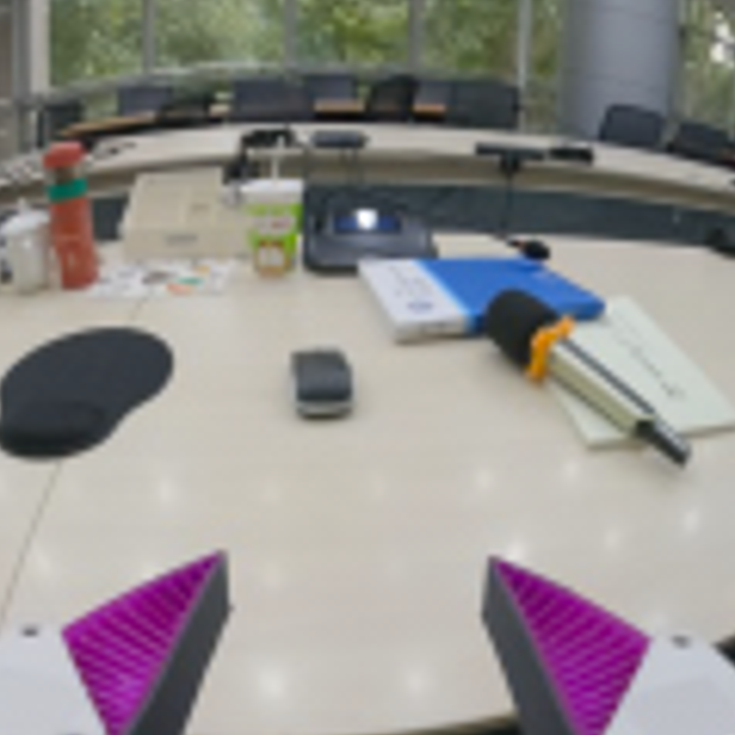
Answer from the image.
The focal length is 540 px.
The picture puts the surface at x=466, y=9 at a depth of 4.75m.
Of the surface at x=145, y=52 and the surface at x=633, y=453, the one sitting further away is the surface at x=145, y=52.
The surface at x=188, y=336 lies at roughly 0.62m from the camera.
